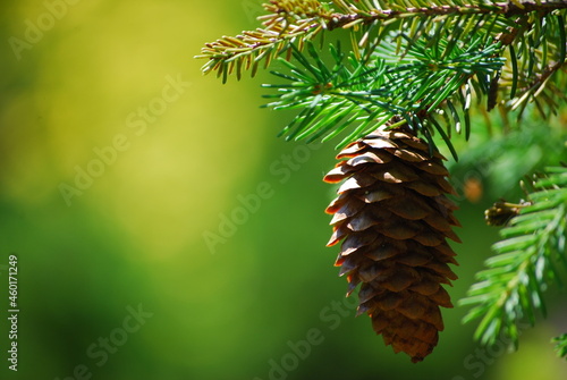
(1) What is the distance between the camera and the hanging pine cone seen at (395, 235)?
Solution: About 325 mm.
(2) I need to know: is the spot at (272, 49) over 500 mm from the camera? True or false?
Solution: false
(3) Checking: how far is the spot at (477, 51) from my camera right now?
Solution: It's about 327 mm away.
